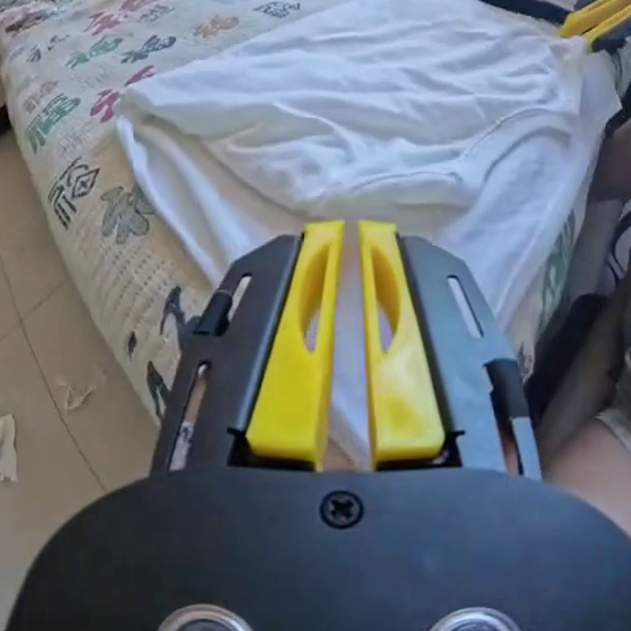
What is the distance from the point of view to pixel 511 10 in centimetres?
46.7

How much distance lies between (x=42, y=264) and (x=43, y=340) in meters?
0.265

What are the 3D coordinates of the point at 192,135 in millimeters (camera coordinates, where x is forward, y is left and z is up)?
(319, 122, 165)

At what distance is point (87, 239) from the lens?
1.064 feet

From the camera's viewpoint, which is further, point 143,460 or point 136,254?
point 143,460

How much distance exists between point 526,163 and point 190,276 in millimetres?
324

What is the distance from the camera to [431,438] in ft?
0.223

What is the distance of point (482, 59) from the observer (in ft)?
1.255

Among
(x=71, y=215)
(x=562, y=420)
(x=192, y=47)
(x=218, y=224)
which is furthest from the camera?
(x=562, y=420)

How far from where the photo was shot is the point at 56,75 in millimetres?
521

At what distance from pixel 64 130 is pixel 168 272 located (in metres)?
0.347

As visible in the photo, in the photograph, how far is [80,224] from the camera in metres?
0.333

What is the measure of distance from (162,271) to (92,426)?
723 millimetres

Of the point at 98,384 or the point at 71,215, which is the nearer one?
the point at 71,215

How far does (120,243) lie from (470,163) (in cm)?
31.7

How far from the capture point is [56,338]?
2.919 ft

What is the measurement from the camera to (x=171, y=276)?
0.885ft

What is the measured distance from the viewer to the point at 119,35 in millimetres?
553

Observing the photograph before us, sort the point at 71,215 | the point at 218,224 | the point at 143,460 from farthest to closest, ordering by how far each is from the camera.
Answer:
the point at 143,460 → the point at 71,215 → the point at 218,224

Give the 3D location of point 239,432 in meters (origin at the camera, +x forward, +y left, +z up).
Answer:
(0.072, 0.015, -0.023)

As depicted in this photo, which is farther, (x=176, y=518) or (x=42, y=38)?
(x=42, y=38)

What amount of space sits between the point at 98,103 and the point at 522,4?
29.88 inches

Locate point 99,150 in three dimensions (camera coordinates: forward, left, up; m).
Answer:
(0.368, 0.259, 0.175)
